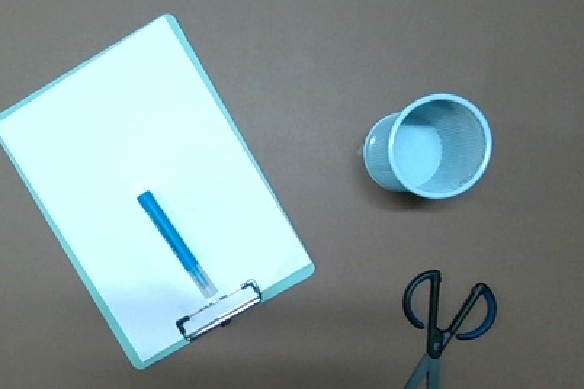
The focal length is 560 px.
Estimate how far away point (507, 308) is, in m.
0.591
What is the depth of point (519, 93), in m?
0.570
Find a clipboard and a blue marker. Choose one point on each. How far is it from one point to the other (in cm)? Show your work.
Clipboard: pixel (135, 122), depth ≈ 58.5 cm
Blue marker: pixel (147, 199), depth ≈ 57.8 cm
Difference across the image ≈ 8.2 cm
Depth difference = 58.5 − 57.8 = 0.7 cm
Distance = √(difference across the image² + depth difference²) = √(8.2² + 0.7²) = 8.2 cm
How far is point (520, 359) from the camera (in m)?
0.595
